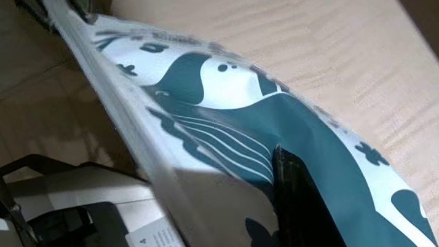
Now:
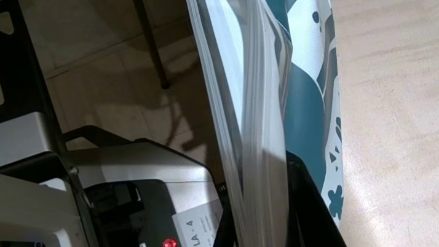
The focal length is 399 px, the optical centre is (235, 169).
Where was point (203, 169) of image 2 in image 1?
[150, 188]
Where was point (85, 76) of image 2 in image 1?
[24, 102]
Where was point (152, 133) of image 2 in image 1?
[99, 154]
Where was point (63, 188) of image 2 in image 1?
[4, 227]
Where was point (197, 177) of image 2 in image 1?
[146, 195]
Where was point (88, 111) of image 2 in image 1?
[30, 137]
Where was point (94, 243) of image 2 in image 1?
out of view
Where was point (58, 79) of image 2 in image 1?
out of view
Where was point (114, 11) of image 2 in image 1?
[47, 34]
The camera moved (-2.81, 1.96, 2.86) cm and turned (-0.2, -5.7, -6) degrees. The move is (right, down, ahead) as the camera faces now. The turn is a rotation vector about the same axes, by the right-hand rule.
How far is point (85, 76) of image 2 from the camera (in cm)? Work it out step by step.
In image 1: (24, 102)
Lens distortion: small
Without the rotation = (24, 102) rotated by (0.2, 5.7, 6) degrees = (80, 85)
Disparity in y = 85 − 76 = 9 px, too small to triangulate
Depth ≈ 112.3 cm
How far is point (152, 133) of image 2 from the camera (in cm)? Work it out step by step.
In image 1: (99, 154)
Lens distortion: small
Without the rotation = (99, 154) rotated by (0.2, 5.7, 6) degrees = (144, 141)
Disparity in x = 144 − 152 = -8 px, too small to triangulate
Depth ≈ 108.0 cm
